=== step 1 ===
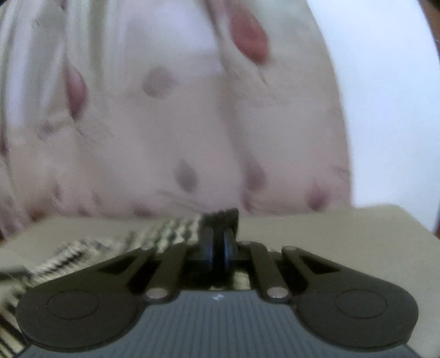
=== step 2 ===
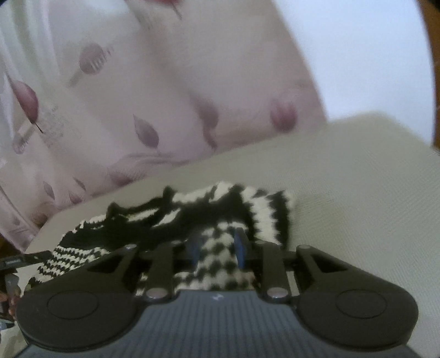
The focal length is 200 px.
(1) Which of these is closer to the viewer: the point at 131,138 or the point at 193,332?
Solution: the point at 193,332
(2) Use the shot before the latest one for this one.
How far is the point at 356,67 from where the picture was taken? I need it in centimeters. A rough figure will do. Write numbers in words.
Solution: thirty-three centimetres
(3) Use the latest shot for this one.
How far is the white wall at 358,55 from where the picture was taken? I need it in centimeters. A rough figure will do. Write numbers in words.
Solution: twenty-nine centimetres
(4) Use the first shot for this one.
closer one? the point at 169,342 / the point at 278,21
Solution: the point at 169,342
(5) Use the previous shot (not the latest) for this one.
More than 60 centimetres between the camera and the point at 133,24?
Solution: no
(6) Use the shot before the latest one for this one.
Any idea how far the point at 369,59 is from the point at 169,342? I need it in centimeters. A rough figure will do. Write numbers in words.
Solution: fifty-seven centimetres
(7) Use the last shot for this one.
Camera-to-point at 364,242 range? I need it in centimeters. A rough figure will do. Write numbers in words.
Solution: sixteen centimetres
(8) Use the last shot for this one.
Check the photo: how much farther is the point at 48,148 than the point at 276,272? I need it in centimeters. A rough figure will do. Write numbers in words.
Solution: thirty-five centimetres
